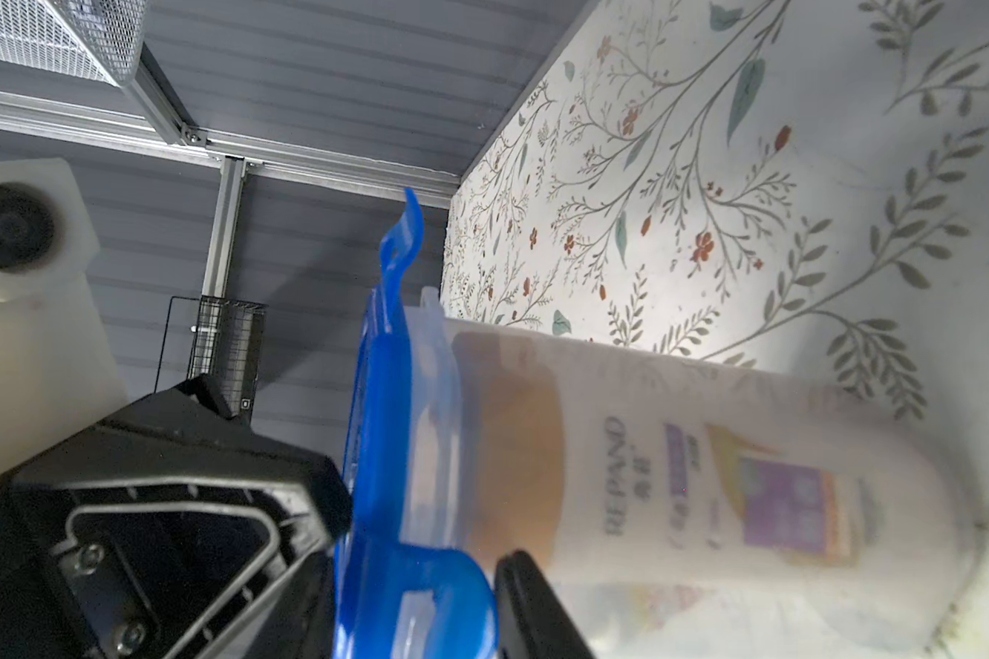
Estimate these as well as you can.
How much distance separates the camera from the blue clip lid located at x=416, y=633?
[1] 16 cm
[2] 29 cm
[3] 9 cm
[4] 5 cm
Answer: 3
